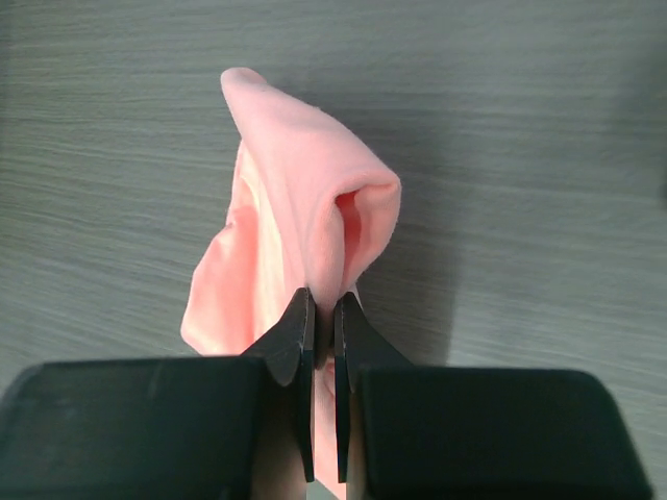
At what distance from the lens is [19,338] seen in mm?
420

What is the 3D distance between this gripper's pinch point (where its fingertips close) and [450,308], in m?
0.14

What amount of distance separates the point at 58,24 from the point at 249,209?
0.31m

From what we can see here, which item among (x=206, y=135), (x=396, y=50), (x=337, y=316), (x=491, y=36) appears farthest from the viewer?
(x=206, y=135)

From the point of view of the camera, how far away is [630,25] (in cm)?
22.8

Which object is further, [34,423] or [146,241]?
[146,241]

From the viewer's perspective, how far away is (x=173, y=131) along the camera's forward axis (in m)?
0.34

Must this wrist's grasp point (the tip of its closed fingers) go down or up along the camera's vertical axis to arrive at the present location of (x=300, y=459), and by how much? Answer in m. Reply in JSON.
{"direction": "down", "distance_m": 0.027}

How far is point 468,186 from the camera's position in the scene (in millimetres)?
260

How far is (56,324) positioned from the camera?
399 millimetres

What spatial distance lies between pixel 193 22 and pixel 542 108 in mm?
278

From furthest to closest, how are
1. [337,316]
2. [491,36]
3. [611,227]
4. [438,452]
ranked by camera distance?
[491,36] → [611,227] → [337,316] → [438,452]

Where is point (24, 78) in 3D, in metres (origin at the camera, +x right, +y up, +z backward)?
(-0.314, 0.173, -0.409)

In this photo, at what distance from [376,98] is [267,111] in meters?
0.12

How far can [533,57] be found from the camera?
0.24 metres

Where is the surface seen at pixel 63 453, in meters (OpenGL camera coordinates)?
(-0.020, -0.015, -0.030)

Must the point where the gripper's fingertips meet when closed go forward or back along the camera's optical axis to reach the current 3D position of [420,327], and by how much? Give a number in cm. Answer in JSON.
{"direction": "forward", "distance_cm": 12.3}

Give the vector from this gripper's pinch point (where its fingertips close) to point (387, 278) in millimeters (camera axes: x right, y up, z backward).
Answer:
(38, -2, -131)

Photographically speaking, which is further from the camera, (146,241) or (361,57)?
(146,241)

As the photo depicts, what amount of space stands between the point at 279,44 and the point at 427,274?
0.20 metres

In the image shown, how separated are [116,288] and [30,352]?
140 mm

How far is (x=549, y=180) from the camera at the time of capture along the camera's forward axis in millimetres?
243

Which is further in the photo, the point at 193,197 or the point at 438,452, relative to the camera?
the point at 193,197

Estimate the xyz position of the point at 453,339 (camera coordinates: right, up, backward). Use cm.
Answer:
(7.7, -5.8, -26.5)

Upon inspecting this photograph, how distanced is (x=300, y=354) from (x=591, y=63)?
9.94 inches

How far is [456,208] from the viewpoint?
0.26 m

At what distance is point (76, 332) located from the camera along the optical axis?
0.39 meters
